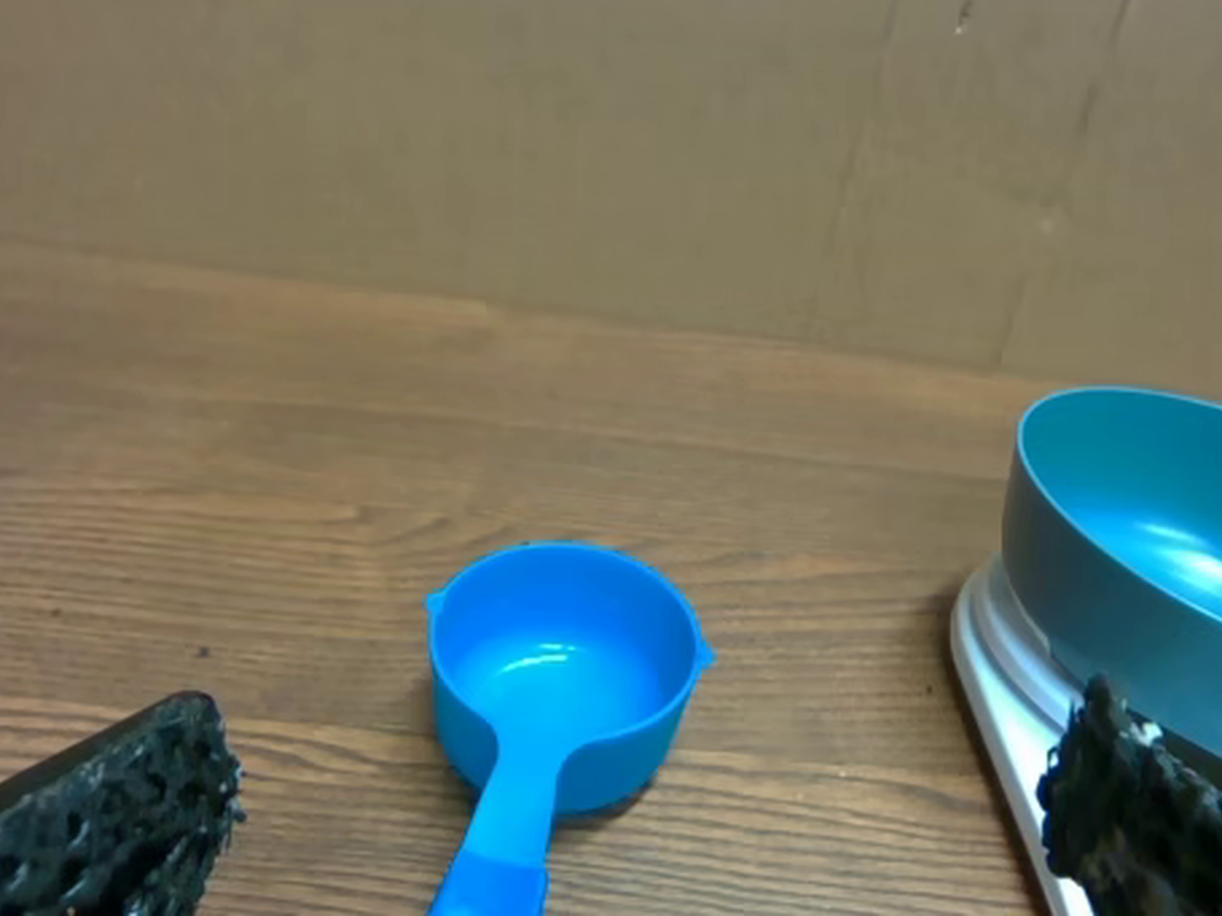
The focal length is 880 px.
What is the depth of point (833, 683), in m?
0.342
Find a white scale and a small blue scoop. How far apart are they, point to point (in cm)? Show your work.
White scale: pixel (1019, 689), depth ≈ 31.8 cm
Small blue scoop: pixel (570, 656), depth ≈ 31.9 cm
Offset across the image ≈ 16.5 cm
Depth offset = 31.9 - 31.8 = 0.1 cm
Total distance = √(offset across the image² + depth offset²) = √(16.5² + 0.1²) = 16.5 cm
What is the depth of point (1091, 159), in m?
0.579
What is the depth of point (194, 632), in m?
0.316
